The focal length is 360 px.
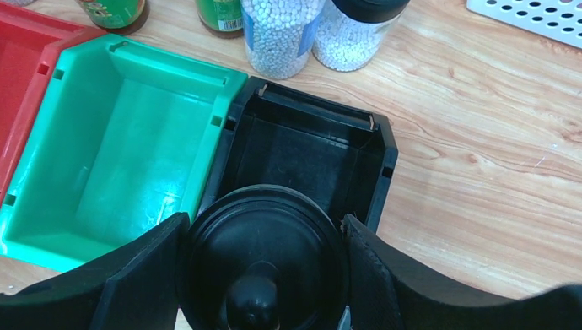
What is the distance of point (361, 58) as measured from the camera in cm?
31.8

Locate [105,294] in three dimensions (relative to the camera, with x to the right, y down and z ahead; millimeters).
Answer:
(-40, 28, 76)

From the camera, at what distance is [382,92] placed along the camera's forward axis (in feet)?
1.119

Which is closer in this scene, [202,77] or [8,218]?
[8,218]

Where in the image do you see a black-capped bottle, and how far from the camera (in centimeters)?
[261, 278], 10.2 centimeters

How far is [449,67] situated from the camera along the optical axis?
1.149ft

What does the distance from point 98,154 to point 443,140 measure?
1.015ft

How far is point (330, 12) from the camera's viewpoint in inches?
10.30

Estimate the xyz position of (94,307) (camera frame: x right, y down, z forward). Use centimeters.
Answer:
(-4.0, 2.9, 7.1)

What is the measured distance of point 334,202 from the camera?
0.321 meters

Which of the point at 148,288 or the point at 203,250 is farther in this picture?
the point at 203,250

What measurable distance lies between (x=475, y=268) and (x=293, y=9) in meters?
0.268

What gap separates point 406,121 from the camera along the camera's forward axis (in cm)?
33.9

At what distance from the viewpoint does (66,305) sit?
6.2 centimetres

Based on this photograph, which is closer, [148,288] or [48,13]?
[148,288]

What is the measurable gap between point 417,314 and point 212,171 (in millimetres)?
192

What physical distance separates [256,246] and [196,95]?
22.5 centimetres

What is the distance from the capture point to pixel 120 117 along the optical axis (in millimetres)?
315
